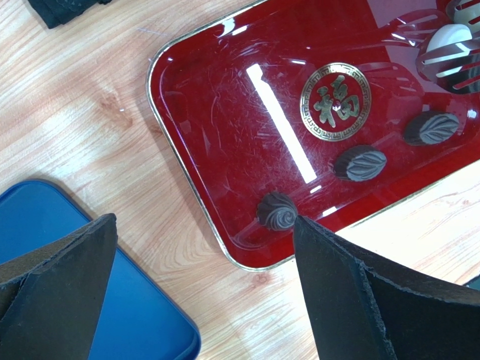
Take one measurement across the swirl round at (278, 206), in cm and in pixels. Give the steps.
True span ~ 2.8 cm
Endpoints: (270, 229), (284, 194)
Span in pixels = sqrt((284 - 270)**2 + (229 - 194)**2) = 38 px
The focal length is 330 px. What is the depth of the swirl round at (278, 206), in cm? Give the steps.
Distance from the camera = focal length * true span / span in pixels = 330 * 2.8 / 38 = 24.3 cm
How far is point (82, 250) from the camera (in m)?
0.11
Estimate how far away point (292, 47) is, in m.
0.22
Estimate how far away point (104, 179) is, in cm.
22.5
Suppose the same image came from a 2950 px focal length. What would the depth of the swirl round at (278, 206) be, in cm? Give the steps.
Distance from the camera = focal length * true span / span in pixels = 2950 * 2.8 / 38 = 217.4 cm
